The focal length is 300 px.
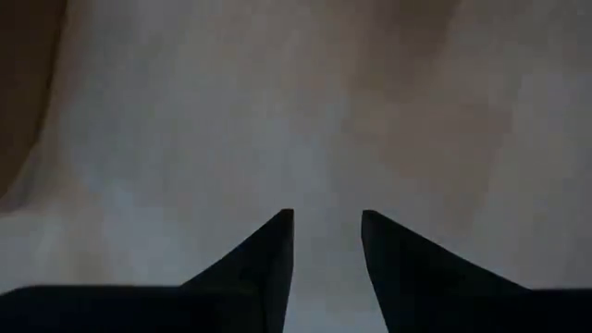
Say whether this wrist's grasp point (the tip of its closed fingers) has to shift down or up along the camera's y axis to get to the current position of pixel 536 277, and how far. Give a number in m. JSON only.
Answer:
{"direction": "down", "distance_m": 0.037}

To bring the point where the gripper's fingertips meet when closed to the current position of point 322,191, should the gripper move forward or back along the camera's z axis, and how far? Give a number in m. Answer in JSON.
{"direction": "forward", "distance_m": 0.074}

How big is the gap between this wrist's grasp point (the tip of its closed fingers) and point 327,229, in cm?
7.6

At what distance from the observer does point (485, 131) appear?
0.16 m

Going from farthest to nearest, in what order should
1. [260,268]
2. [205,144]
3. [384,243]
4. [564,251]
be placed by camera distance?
[205,144], [564,251], [384,243], [260,268]

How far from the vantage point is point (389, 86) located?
17.5cm

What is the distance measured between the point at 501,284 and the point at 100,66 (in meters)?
0.28

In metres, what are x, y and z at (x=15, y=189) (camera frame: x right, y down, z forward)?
(-0.234, 0.016, 0.245)

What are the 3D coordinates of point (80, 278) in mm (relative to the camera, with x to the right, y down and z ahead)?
(-168, 84, 228)

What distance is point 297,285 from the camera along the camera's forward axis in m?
0.19

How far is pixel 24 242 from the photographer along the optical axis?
24.3 cm

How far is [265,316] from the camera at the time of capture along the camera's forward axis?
60 millimetres

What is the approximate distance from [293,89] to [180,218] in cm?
11.8

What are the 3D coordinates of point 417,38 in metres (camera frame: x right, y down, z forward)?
(0.069, -0.076, 0.171)

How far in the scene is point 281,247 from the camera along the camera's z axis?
76mm

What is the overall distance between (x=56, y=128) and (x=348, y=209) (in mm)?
240

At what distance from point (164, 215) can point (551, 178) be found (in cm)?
23.6

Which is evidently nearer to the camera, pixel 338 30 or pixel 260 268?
pixel 260 268

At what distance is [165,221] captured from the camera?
0.696ft

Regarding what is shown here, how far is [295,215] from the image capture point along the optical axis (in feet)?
0.62

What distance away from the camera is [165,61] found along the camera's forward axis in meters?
0.21

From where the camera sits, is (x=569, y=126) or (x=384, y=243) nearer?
(x=384, y=243)

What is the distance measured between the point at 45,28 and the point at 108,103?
0.272ft

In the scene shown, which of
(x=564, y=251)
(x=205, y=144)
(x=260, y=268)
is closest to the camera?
(x=260, y=268)

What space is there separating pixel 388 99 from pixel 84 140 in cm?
22.8

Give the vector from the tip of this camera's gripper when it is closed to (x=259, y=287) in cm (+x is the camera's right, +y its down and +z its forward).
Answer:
(-1.8, 0.3, -5.3)

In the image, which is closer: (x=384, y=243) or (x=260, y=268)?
(x=260, y=268)
